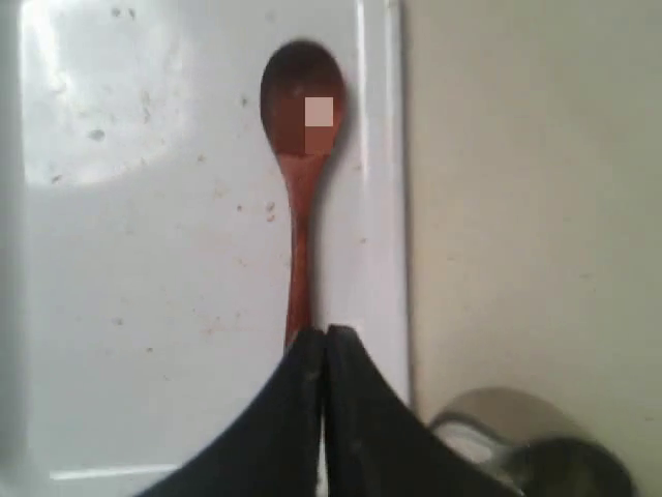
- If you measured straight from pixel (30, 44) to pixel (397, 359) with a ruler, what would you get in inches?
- 9.2 in.
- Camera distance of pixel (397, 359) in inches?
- 9.9 in.
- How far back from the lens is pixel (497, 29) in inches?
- 10.3 in.
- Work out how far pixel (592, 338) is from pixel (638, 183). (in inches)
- 3.3 in.
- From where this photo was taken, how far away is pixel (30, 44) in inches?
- 9.7 in.
